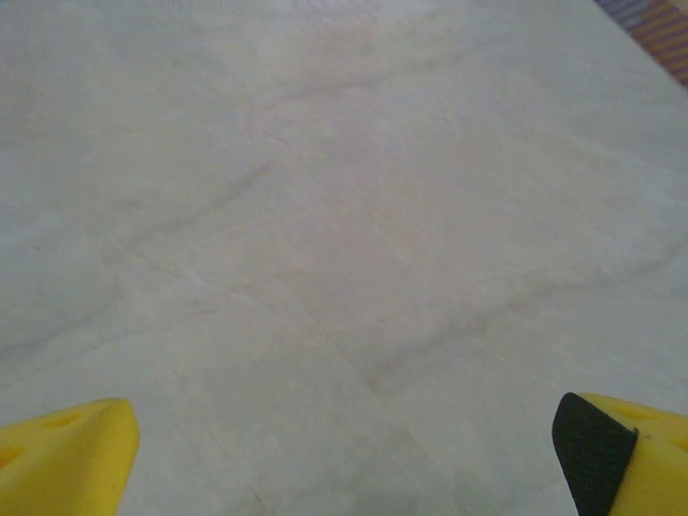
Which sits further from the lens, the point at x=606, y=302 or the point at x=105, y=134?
the point at x=105, y=134

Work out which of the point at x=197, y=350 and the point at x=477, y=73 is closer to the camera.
the point at x=197, y=350

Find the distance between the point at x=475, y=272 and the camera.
0.183 metres

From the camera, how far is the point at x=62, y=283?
0.194 metres

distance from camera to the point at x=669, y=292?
0.173 metres

